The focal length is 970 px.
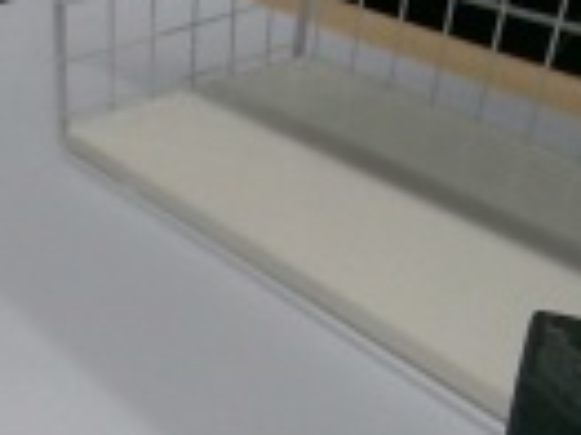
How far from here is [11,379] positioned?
0.305 meters

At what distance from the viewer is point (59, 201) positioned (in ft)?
1.351

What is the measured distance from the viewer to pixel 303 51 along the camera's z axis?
21.31 inches

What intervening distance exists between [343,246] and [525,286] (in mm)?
63

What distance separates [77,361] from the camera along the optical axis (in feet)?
1.042

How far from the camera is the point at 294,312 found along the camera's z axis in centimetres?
35.8

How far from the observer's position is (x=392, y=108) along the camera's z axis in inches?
19.18

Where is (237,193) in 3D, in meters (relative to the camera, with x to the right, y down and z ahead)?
(-0.023, -0.010, 0.403)

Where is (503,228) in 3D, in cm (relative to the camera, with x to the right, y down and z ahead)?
(7.7, 0.5, 39.4)

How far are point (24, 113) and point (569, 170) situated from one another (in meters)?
0.254

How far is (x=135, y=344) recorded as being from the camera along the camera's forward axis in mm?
330

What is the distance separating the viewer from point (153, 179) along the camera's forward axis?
0.407 metres

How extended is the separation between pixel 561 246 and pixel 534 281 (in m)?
0.028

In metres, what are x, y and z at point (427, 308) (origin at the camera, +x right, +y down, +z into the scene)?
(0.044, 0.031, 0.344)

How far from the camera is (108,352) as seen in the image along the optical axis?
325 millimetres

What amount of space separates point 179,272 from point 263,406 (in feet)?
0.266
